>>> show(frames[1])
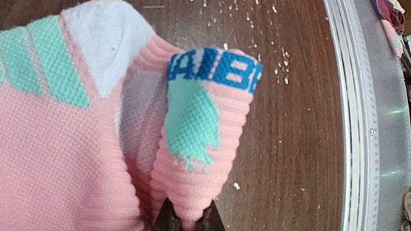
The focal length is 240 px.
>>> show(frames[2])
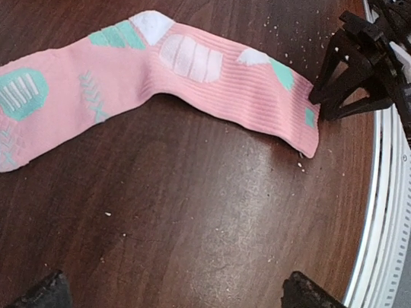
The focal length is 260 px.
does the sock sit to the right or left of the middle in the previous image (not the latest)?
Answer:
left
